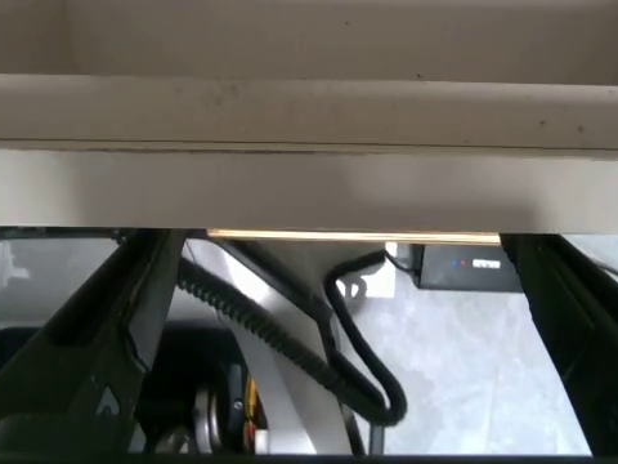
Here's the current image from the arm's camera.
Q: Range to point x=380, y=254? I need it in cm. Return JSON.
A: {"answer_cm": 72.7}
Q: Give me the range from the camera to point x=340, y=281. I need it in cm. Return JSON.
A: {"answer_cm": 74.8}
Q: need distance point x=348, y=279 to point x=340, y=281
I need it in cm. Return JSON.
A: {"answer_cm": 1.4}
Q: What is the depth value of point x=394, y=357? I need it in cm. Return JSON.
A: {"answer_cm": 79.7}
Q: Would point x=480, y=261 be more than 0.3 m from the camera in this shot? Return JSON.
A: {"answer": true}
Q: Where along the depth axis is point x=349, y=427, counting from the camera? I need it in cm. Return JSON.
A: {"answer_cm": 51.2}
